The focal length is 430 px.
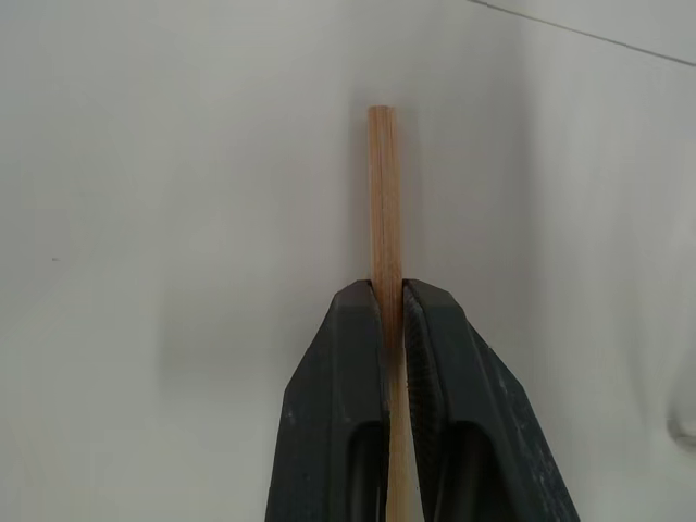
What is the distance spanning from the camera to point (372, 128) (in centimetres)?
10.3

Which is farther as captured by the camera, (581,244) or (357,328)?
(581,244)

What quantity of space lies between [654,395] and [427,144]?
8.8cm

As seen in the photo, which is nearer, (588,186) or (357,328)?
(357,328)

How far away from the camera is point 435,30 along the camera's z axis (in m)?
0.116

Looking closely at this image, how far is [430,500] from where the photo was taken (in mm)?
69

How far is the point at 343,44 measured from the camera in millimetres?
111

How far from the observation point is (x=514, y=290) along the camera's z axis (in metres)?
0.108

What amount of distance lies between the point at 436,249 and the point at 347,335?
0.143ft

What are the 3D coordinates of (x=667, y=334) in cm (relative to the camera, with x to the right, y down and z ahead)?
(8.3, 1.9, 11.1)

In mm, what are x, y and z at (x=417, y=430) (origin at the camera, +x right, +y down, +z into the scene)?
(12, 29, 75)

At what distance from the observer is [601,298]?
113 mm

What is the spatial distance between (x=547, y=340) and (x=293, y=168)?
0.252 feet

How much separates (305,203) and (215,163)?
0.023 meters

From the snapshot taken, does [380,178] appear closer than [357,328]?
No

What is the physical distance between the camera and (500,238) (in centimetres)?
11.0

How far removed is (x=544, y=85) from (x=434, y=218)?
5.1 cm

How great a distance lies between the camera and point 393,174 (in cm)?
10.1

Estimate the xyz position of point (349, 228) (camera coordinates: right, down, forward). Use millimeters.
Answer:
(0, -8, 103)

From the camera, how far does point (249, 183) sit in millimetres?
102
